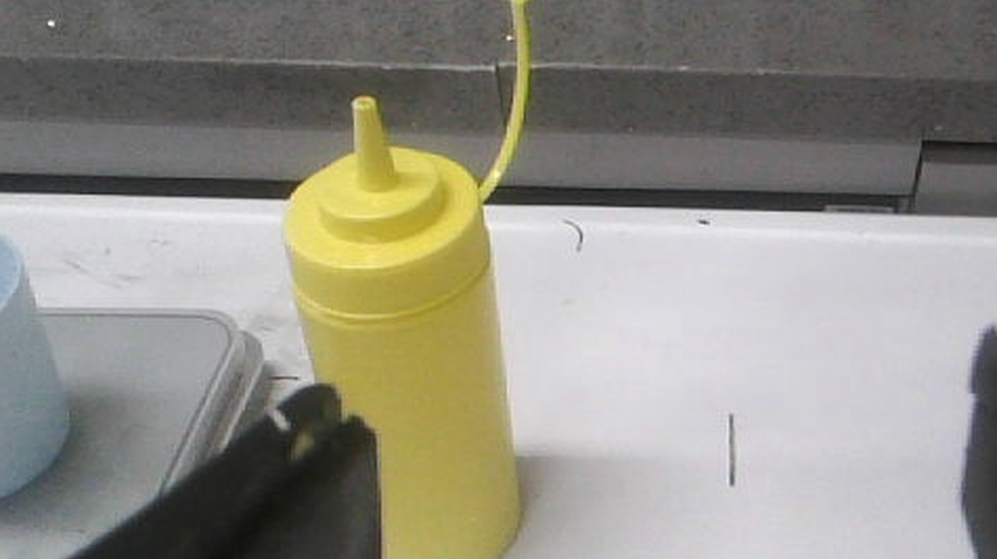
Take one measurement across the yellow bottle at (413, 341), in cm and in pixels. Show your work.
True size ≈ 5.9 cm
Edge pixels: (311, 355), (498, 330)
Size in the image = √((498 - 311)² + (355 - 330)²) = 189 px
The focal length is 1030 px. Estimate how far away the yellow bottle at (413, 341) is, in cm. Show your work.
Depth = focal length × true size / size in the image = 1030 × 5.9 / 189 = 32.2 cm
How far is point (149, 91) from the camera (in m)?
0.54
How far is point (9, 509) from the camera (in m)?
0.37
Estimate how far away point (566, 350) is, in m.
0.49
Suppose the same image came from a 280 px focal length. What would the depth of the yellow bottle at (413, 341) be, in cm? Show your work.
Depth = focal length × true size / size in the image = 280 × 5.9 / 189 = 8.7 cm
